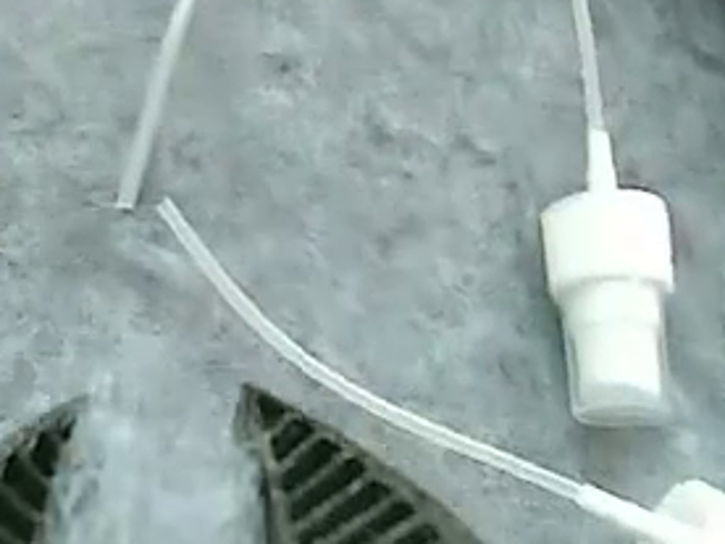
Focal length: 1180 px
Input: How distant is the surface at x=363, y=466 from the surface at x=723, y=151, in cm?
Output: 18.0 cm.
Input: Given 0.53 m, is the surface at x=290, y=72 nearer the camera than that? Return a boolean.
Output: True
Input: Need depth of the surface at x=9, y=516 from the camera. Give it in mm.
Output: 111 mm.
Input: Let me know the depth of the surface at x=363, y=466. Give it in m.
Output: 0.116 m.
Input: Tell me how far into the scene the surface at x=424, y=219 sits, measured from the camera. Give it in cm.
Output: 23.9 cm.
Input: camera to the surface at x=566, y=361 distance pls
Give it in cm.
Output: 23.4 cm.
